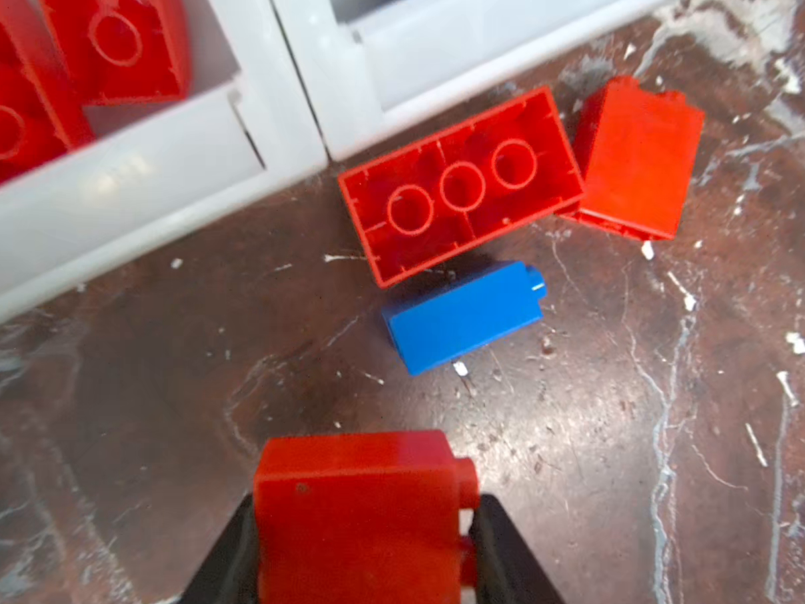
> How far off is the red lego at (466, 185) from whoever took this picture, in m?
0.131 m.
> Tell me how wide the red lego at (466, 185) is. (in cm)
3.2 cm.
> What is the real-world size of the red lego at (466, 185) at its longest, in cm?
6.3 cm.
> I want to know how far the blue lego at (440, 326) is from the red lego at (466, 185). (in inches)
1.6 in.
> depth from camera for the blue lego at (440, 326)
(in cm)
11.7 cm.
